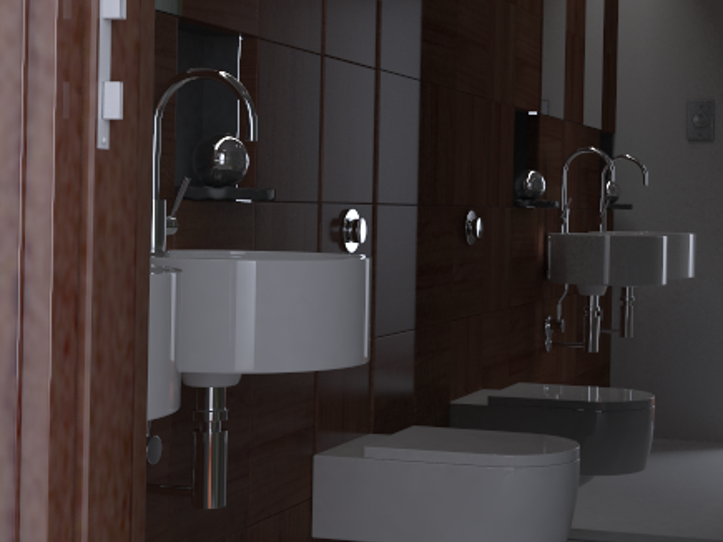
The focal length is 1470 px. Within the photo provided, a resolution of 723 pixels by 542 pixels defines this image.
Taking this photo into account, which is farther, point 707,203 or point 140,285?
point 707,203

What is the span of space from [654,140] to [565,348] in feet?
1.84

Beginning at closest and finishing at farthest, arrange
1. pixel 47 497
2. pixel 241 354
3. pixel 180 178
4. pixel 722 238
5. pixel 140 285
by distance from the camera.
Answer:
1. pixel 47 497
2. pixel 140 285
3. pixel 241 354
4. pixel 180 178
5. pixel 722 238

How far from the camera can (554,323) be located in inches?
144

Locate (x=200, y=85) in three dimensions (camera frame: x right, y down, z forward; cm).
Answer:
(-31, -36, 293)

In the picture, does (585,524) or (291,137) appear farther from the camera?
(585,524)

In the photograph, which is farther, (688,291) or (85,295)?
(688,291)

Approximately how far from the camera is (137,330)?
3.88ft

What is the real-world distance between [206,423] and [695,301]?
1536 mm

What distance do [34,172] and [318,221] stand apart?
7.11ft

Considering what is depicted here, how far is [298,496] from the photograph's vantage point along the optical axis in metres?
3.16

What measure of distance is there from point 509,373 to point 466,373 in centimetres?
11

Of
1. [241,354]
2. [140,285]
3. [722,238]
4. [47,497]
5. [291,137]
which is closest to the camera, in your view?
[47,497]

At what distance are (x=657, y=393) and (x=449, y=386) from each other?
53 cm

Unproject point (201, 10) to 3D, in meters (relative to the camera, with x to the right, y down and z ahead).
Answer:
(-0.28, -0.47, 2.68)

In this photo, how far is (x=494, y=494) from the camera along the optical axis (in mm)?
3072

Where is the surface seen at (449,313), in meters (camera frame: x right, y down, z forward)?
(0.22, 0.11, 3.75)

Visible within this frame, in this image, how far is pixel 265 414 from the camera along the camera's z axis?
299 cm

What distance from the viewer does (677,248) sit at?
3.53 m

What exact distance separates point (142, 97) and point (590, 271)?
2.55 metres

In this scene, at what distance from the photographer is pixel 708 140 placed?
3491mm

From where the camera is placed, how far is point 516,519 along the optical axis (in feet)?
10.1

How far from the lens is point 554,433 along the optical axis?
3660 mm
